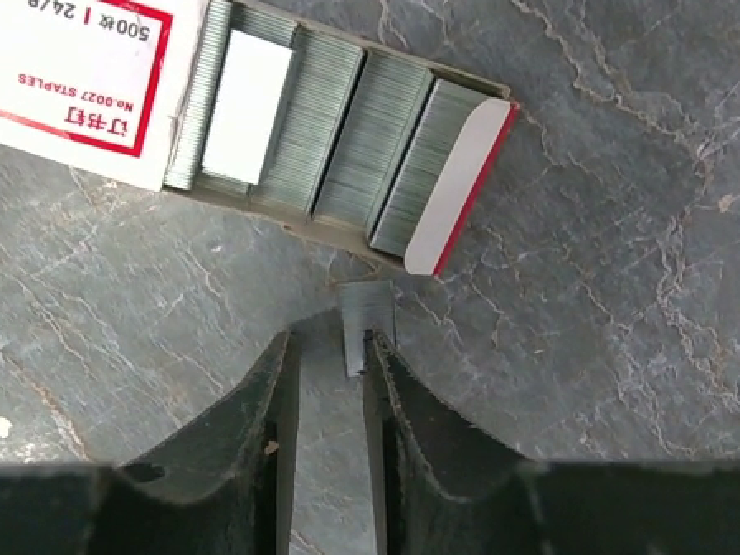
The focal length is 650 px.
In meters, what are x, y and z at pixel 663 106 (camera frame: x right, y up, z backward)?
(0.058, 0.034, -0.130)

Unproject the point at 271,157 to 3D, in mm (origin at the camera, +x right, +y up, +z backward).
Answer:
(-19, 23, -124)

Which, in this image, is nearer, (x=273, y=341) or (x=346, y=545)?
(x=273, y=341)

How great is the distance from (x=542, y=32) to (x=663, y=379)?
3.56 inches

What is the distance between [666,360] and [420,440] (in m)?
0.097

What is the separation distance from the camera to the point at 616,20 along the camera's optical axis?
122mm

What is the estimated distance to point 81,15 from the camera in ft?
0.340

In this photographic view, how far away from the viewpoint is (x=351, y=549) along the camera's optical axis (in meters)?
0.185

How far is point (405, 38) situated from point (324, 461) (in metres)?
0.107

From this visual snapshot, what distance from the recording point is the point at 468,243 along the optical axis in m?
0.142

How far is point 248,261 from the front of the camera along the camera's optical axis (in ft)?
0.465

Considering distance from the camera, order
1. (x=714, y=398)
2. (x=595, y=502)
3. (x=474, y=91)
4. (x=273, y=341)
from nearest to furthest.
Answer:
(x=595, y=502) → (x=474, y=91) → (x=273, y=341) → (x=714, y=398)

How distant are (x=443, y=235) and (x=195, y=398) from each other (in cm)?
7.5

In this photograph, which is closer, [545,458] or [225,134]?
[225,134]

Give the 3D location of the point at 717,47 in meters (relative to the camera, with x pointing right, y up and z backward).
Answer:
(0.067, 0.044, -0.125)

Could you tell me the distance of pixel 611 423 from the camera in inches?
6.61

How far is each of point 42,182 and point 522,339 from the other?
0.369ft

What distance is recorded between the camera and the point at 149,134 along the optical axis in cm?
11.6

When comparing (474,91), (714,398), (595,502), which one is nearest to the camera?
(595,502)

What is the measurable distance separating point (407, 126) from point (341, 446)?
0.086m

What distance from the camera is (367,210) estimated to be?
0.430ft

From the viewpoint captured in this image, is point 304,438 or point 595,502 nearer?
point 595,502

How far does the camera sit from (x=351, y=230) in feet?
0.439
